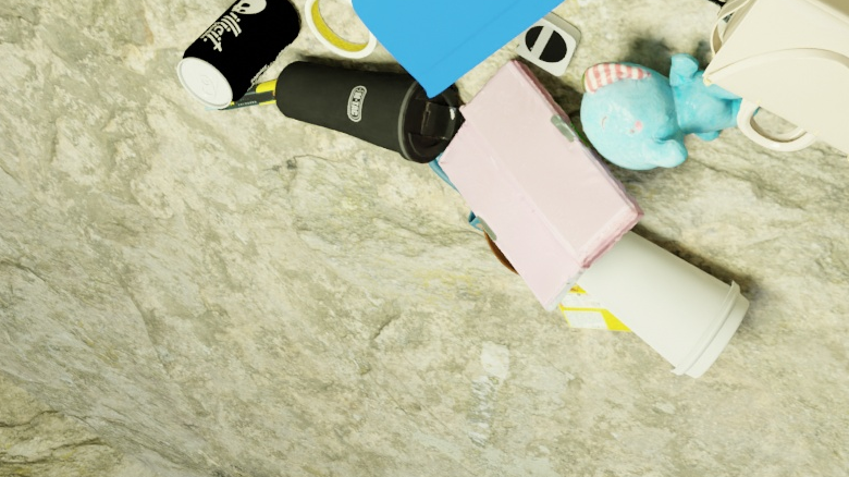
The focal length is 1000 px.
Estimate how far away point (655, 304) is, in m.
1.14
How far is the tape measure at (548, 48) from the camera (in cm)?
106.0
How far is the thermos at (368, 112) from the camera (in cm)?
119.1
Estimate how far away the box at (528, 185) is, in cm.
108.6
